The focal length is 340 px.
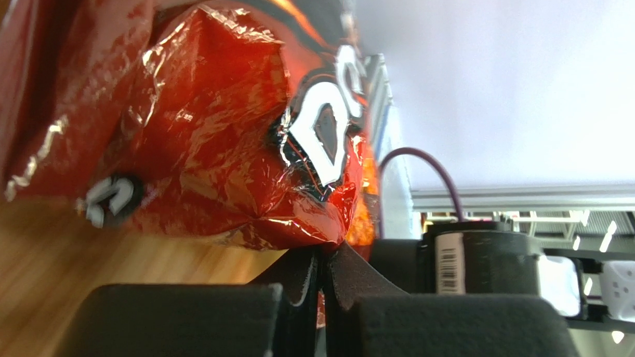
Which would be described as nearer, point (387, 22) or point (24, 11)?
point (24, 11)

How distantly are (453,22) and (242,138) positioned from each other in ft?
1.348

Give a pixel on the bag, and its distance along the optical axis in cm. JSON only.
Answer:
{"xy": [221, 108], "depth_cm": 8.5}

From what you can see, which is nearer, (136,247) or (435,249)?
(136,247)

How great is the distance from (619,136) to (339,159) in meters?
0.549

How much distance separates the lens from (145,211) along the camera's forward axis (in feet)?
0.291

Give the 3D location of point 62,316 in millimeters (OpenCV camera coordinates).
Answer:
(-72, 39, 95)

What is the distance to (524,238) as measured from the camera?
0.724 feet

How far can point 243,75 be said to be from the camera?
0.280 feet

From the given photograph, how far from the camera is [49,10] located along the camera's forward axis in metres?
0.078

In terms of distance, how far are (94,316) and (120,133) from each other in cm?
6.2

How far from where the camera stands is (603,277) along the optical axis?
37.0 cm

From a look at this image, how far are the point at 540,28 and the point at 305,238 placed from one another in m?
0.441

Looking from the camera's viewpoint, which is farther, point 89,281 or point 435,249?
point 435,249

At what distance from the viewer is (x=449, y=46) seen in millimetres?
429

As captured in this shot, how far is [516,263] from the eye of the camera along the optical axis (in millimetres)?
211

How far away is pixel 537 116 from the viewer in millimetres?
468

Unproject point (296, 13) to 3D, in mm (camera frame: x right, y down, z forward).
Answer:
(-6, -48, 98)
